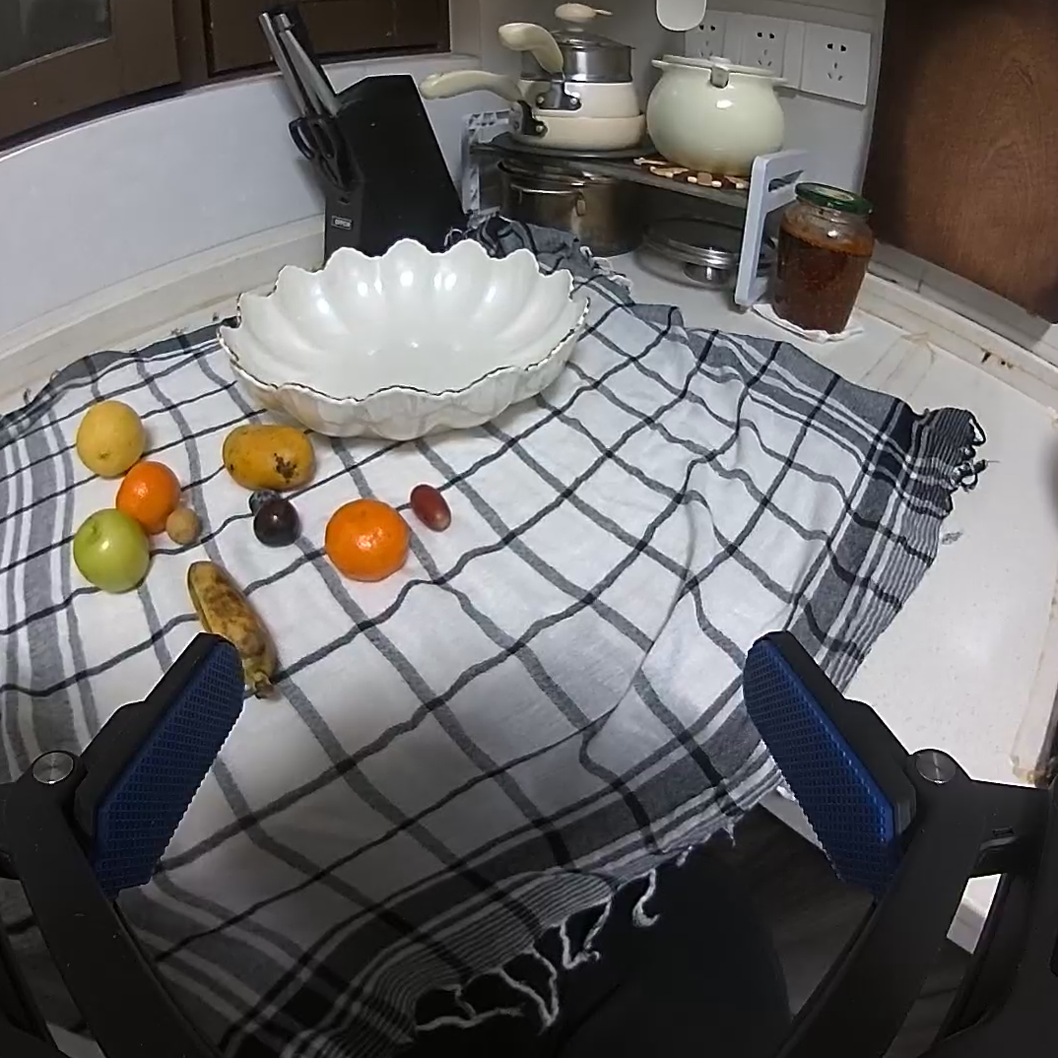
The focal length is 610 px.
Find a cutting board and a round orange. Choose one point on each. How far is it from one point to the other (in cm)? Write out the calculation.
Cutting board: pixel (946, 174), depth ≈ 45.5 cm
Round orange: pixel (365, 535), depth ≈ 31.3 cm
Difference in the image plane ≈ 64.1 cm
Depth difference = 45.5 − 31.3 = 14.2 cm
Straight-line distance = √(difference in the image plane² + depth difference²) = √(64.1² + 14.2²) = 65.7 cm
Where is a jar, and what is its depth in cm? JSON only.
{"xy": [826, 236], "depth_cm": 50.5}
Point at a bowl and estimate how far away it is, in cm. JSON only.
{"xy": [404, 344], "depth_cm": 53.2}
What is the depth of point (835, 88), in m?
0.523
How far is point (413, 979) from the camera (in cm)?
16.8
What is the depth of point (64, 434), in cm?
44.9
